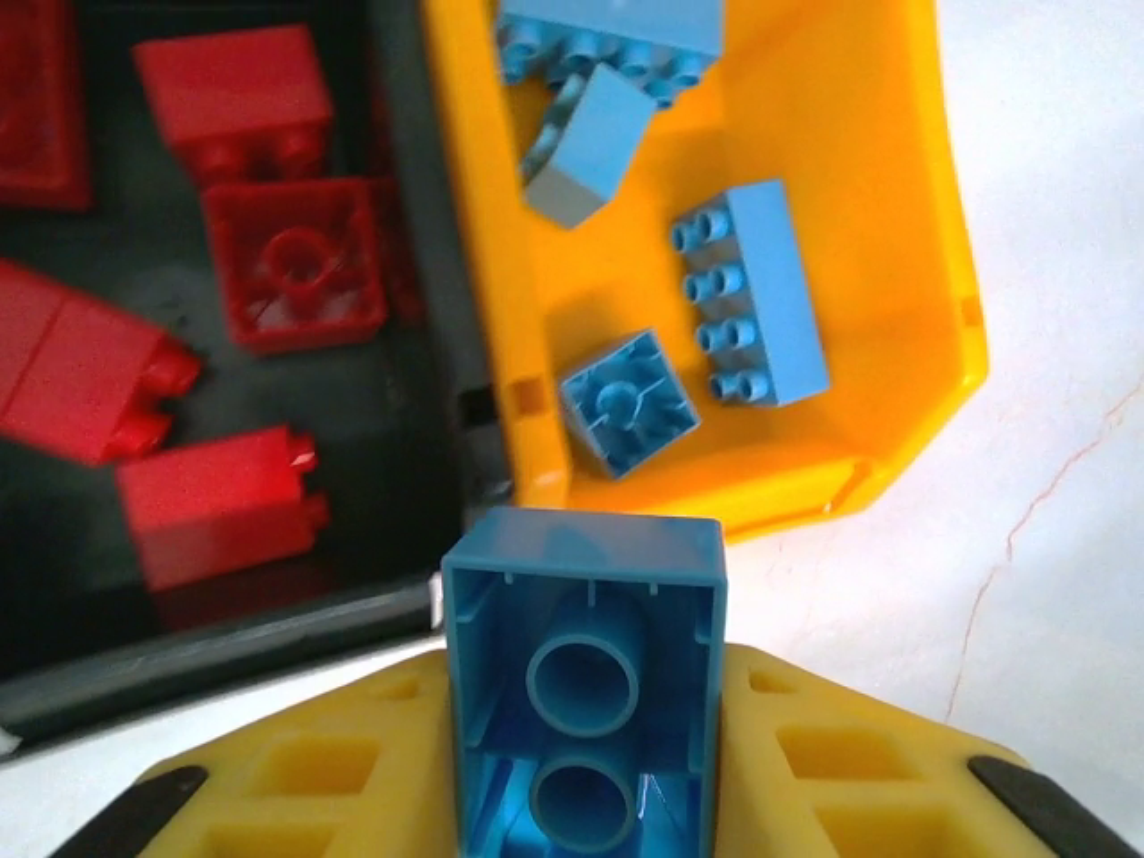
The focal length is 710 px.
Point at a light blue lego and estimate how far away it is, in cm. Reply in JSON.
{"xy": [626, 403], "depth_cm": 20.6}
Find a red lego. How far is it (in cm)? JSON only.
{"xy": [240, 99], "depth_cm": 14.1}
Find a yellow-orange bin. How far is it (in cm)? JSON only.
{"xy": [819, 99], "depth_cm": 19.1}
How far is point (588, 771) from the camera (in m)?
0.089
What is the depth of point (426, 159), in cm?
12.5
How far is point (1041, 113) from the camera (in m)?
0.280
